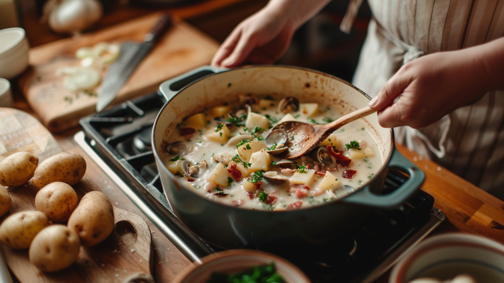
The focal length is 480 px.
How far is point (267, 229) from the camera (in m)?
0.447
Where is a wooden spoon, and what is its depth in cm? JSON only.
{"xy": [313, 132], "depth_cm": 59.2}
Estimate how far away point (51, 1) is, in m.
1.022
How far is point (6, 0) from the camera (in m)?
0.849
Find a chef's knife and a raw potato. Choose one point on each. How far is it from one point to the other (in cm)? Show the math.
Chef's knife: at (128, 63), depth: about 84.0 cm
Raw potato: at (92, 218), depth: about 48.8 cm
Gap across the image: about 22.1 cm
Depth gap = 84.0 - 48.8 = 35.2 cm
Straight-line distance = sqrt(gap across the image^2 + depth gap^2) = sqrt(22.1^2 + 35.2^2) = 41.6 cm
